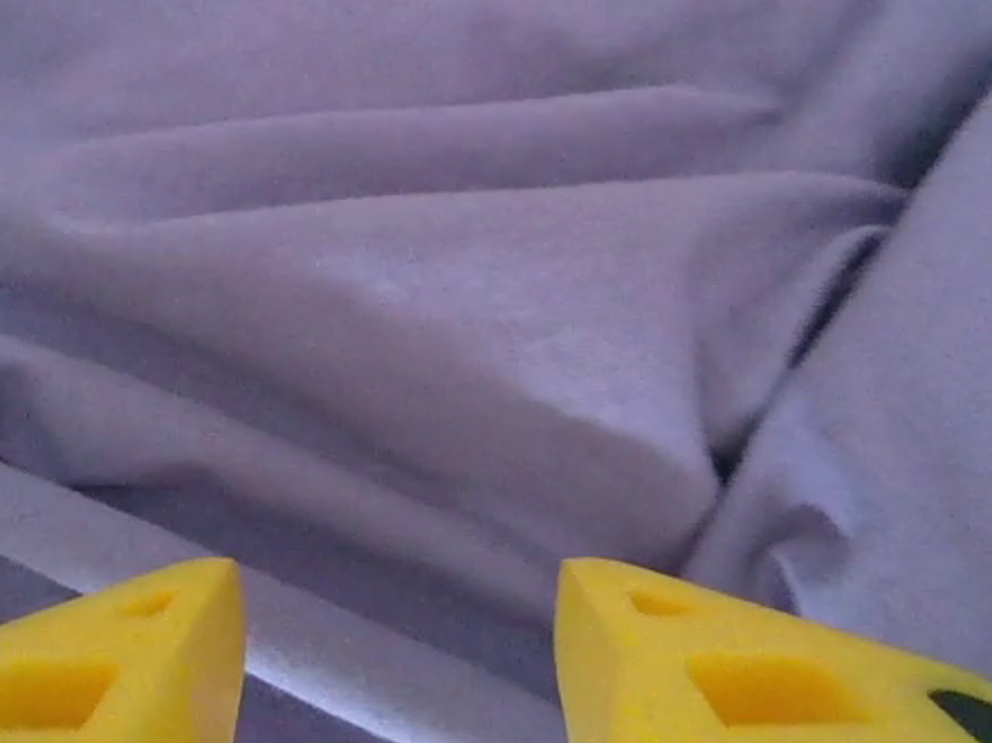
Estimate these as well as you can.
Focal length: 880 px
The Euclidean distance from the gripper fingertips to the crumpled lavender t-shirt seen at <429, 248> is 8.3 cm.
